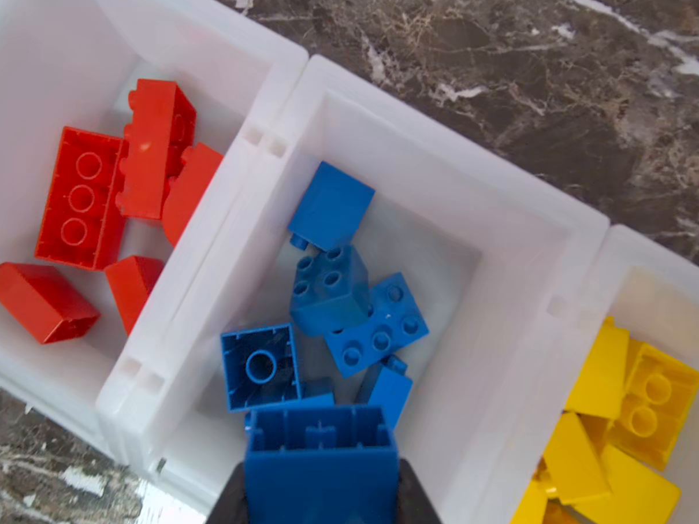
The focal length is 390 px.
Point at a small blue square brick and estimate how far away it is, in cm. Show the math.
Pixel: (335, 201)
Opposite edges: (314, 244), (348, 175)
Size in the image = sqrt((348 - 314)^2 + (244 - 175)^2) = 77 px
Physical size ≈ 3.8 cm
Distance from the camera = focal length * physical size / size in the image = 390 * 3.8 / 77 = 19.2 cm
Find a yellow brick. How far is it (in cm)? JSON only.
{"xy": [631, 512], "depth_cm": 17.3}
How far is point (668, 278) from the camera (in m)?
0.133
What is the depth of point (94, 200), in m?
0.195
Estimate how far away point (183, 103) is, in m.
0.201
